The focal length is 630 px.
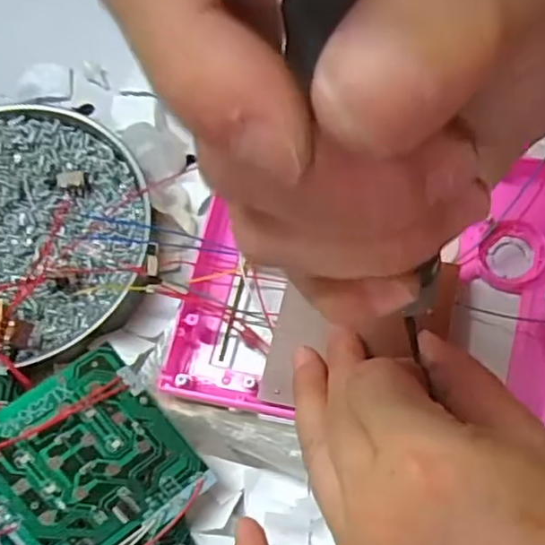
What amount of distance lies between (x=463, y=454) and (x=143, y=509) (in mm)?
145

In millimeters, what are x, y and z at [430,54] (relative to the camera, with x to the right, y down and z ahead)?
(23, -30, 94)

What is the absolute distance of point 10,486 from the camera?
247mm

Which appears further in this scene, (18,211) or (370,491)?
(18,211)

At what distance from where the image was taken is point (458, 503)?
0.166 m

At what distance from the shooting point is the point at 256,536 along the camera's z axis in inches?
8.57

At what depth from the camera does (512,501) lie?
16.5cm

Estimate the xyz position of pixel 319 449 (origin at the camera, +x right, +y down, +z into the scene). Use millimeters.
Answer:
(16, 62, 213)

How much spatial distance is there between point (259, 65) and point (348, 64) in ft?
0.046

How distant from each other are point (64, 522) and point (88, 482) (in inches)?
0.67

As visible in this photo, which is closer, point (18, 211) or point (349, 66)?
point (349, 66)

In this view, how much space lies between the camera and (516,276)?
10.51 inches

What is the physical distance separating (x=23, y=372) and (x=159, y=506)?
0.088 metres

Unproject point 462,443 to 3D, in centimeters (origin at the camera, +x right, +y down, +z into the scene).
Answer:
(5.5, 4.9, 17.1)

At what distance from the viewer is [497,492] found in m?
0.166

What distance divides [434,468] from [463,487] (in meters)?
0.010

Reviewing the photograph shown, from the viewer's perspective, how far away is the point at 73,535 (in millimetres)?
247

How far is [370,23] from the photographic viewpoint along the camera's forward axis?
0.316 feet

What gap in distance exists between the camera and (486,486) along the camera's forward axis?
0.166 m

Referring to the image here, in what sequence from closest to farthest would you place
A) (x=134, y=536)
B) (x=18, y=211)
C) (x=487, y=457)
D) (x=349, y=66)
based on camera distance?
(x=349, y=66), (x=487, y=457), (x=134, y=536), (x=18, y=211)

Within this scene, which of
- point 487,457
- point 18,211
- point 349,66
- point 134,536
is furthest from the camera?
point 18,211

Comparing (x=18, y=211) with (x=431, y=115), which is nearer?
(x=431, y=115)
